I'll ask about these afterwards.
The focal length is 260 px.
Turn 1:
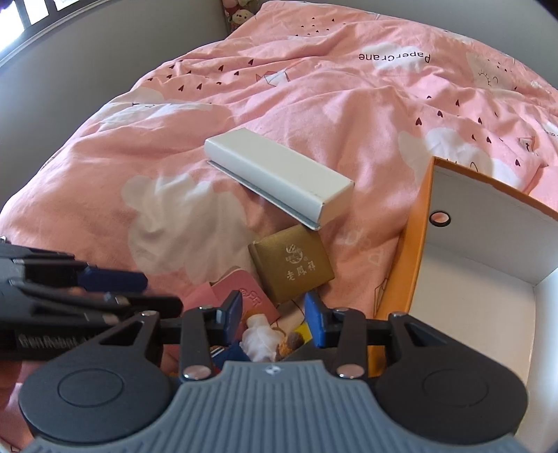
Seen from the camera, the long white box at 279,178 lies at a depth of 0.225 m.
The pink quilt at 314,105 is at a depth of 0.315 m.
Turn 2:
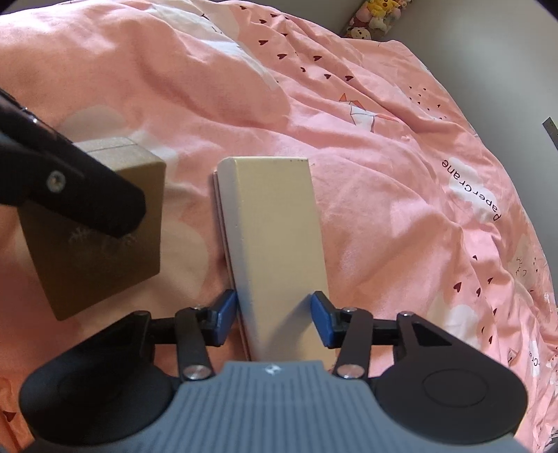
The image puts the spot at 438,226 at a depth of 0.242 m.
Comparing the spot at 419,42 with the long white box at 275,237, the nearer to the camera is the long white box at 275,237.
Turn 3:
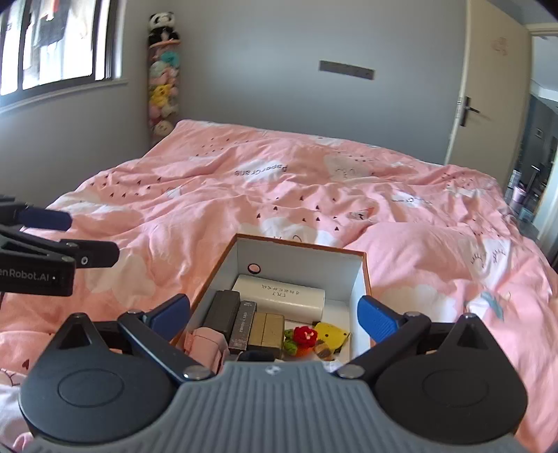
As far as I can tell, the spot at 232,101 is 1.933 m from the camera.
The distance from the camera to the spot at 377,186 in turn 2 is 0.223 m.
